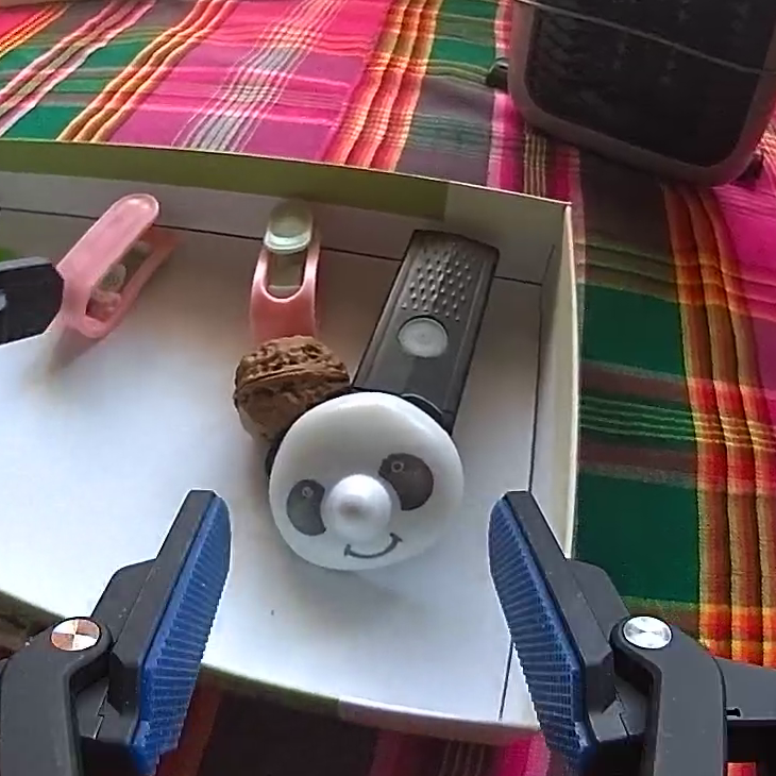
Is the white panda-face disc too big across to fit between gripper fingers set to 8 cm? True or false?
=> false
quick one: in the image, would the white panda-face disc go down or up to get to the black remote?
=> up
